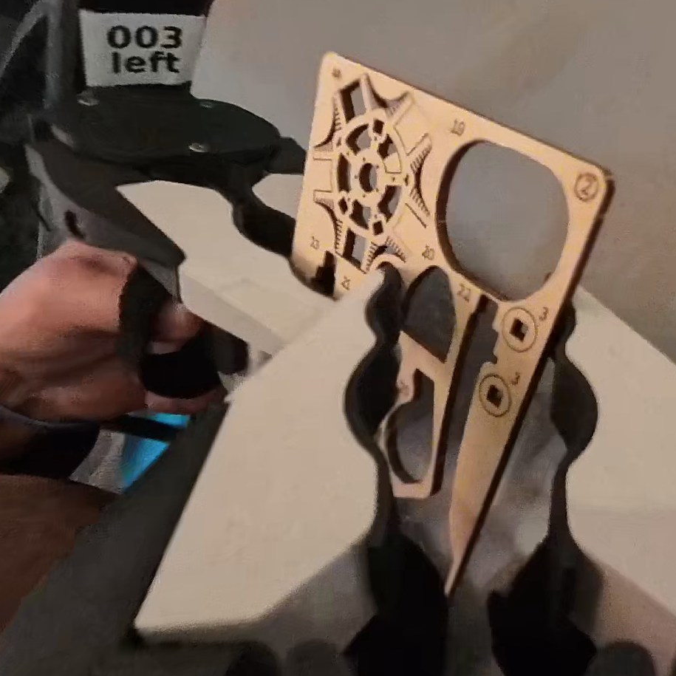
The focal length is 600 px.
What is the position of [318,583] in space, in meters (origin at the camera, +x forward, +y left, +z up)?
(0.069, 0.001, -0.027)

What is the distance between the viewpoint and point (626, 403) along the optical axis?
85 mm

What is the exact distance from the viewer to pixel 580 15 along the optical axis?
8.77 inches

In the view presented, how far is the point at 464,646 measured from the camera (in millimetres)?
175

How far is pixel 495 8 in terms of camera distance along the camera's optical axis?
0.269 metres

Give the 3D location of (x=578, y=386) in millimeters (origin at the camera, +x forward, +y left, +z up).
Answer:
(93, -41, -8)

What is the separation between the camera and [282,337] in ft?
0.522

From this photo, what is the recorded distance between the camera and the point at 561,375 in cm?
9.8

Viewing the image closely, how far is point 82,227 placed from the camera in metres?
0.187

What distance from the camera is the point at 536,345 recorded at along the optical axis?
0.116m

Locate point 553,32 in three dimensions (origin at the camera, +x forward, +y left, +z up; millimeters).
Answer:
(232, -92, 127)

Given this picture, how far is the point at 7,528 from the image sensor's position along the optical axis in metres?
0.273
